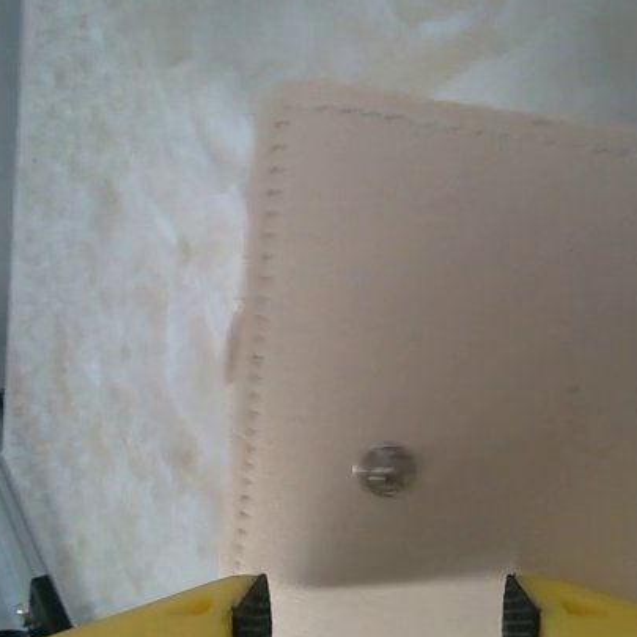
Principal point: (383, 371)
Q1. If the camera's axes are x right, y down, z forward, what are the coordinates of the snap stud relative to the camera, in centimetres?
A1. (0.0, 1.4, 9.1)

